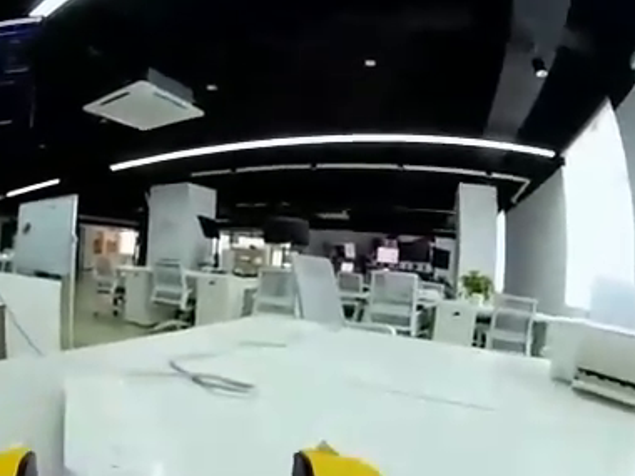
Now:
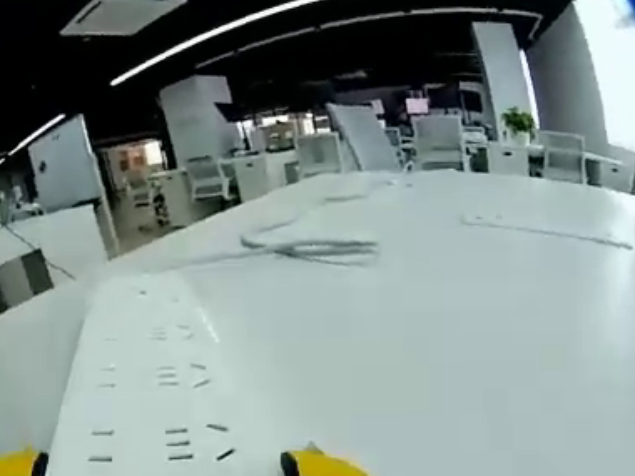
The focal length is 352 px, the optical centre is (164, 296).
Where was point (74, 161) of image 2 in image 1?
[57, 234]
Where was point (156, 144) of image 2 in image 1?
[132, 235]
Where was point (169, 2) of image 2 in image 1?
[188, 111]
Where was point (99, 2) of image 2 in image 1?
[126, 93]
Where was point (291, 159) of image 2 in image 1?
[252, 286]
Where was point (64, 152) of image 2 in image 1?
[51, 223]
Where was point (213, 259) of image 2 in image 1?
[146, 371]
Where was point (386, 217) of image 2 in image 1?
[285, 368]
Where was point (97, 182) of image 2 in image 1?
[71, 260]
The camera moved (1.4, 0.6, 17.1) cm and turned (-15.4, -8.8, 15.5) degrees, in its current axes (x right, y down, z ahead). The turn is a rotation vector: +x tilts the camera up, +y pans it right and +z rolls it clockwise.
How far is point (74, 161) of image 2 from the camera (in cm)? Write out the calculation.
In image 1: (57, 234)
Lens distortion: too large to triangulate
Estimated depth ~ 223.3 cm
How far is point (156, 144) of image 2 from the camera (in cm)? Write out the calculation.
In image 1: (132, 235)
Lens distortion: too large to triangulate
Estimated depth ~ 552.1 cm
